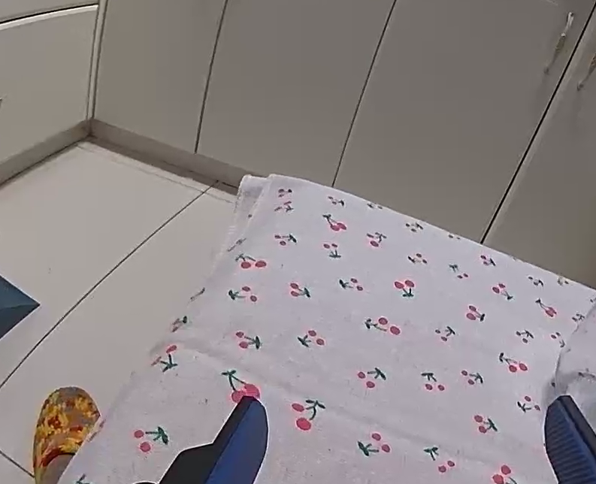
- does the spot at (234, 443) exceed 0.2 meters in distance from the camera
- no
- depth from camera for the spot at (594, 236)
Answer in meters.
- Roughly 0.886 meters from the viewpoint.
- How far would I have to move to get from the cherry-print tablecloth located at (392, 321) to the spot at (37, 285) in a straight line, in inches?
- Best guess: 30.5 inches.
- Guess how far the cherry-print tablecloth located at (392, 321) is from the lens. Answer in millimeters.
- It's roughly 245 millimeters from the lens.
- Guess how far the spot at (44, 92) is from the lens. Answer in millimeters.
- Estimated at 1001 millimeters.
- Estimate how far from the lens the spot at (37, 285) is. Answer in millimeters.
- It's about 784 millimeters away.
